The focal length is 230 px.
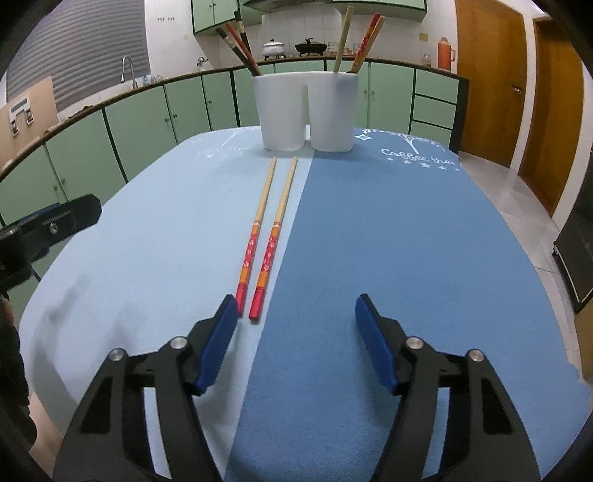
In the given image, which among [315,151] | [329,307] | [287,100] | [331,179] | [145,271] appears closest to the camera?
[329,307]

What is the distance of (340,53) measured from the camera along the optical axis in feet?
0.672

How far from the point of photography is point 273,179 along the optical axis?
0.850ft

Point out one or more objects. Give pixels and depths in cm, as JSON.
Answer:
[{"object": "white holder", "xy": [333, 112], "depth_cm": 27.7}]

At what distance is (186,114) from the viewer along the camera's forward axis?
1415 millimetres

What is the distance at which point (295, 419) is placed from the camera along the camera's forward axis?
3.37 inches

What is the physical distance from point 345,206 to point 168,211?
19.3 cm

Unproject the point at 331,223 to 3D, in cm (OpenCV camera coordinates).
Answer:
(2.9, -1.6, 19.2)

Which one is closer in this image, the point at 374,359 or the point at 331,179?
the point at 374,359

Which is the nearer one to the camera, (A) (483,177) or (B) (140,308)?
(B) (140,308)

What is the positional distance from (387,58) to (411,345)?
2.487 metres

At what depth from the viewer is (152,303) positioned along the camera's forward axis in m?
0.138

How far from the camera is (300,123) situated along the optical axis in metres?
0.307

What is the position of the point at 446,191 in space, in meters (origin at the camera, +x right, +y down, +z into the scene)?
(0.183, -0.063, 0.231)

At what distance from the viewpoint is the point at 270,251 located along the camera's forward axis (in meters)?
0.166

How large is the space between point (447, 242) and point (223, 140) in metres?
0.413

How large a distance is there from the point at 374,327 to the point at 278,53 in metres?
2.447

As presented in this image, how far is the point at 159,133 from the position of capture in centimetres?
124.3
